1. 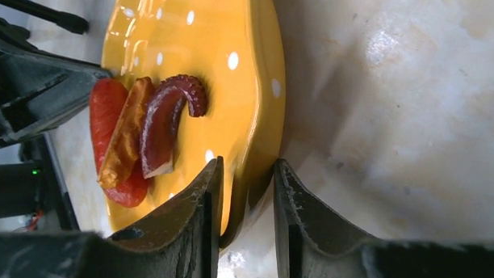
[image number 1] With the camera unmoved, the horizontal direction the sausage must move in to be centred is right.
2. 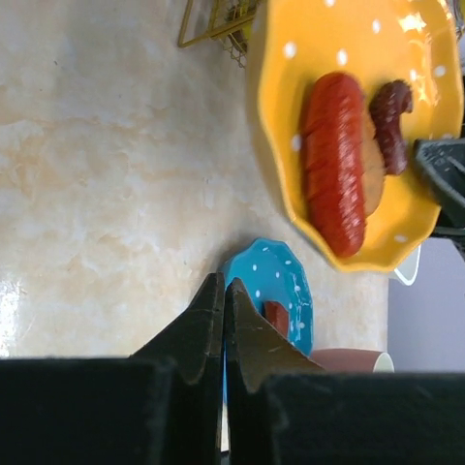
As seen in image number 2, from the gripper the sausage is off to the right.
